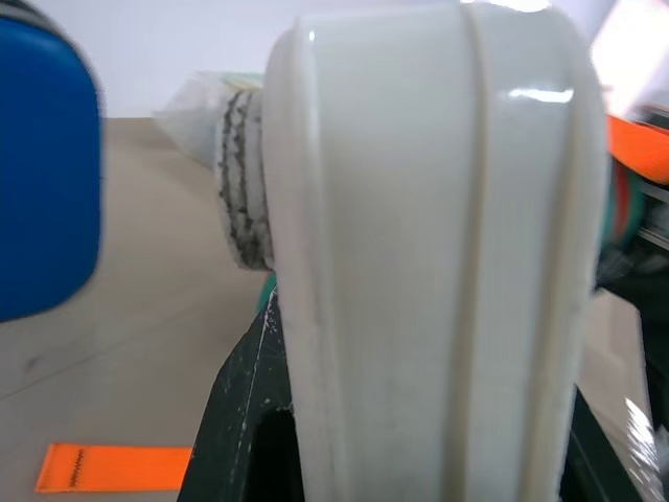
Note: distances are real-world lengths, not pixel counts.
The Euclidean distance from the spot at (629, 411) to the spot at (230, 381) measures 49.9 cm.
The camera sees the spot at (213, 417) at a depth of 6.1 cm.
In this photo, of the spot at (629, 411) and the spot at (287, 408), the one closer to the camera is the spot at (287, 408).
distance from the spot at (213, 417) to the spot at (287, 408) is roughly 1.1 cm
